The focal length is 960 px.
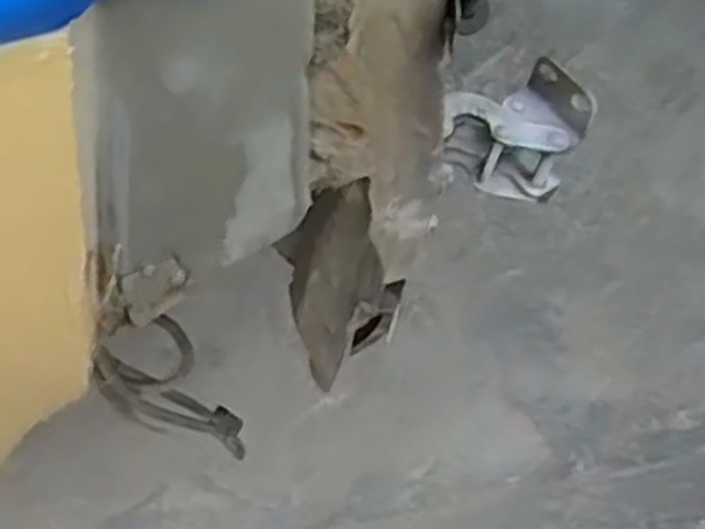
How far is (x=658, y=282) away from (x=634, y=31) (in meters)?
0.534

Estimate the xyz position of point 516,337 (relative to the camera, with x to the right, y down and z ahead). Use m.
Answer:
(0.248, 0.110, 1.451)

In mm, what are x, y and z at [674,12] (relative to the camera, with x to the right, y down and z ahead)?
(595, -466, 1774)

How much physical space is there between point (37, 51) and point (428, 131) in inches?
13.69

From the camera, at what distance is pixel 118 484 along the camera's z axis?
1298 millimetres

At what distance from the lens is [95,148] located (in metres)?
0.313

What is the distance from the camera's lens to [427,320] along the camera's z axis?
145.9 cm

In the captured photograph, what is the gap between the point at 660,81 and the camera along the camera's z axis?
1683 millimetres

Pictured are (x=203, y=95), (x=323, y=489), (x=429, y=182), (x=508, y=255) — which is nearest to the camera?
(x=203, y=95)

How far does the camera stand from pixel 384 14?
20.95 inches

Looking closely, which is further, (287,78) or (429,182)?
(429,182)

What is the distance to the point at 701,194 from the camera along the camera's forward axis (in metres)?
1.520

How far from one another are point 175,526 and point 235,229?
1.002 meters

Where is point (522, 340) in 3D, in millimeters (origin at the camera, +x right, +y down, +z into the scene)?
(256, 114, 1448)

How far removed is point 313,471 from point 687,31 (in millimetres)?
1062

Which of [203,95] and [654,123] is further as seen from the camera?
[654,123]

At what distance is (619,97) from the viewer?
1.648 meters

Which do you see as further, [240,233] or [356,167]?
[356,167]

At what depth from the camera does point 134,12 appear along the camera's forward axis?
0.890 feet

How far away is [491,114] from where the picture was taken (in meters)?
0.655

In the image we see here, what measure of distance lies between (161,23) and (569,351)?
123.3 centimetres

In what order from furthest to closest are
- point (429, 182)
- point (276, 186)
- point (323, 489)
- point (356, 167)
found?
point (323, 489), point (429, 182), point (356, 167), point (276, 186)

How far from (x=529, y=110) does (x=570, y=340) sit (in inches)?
33.18
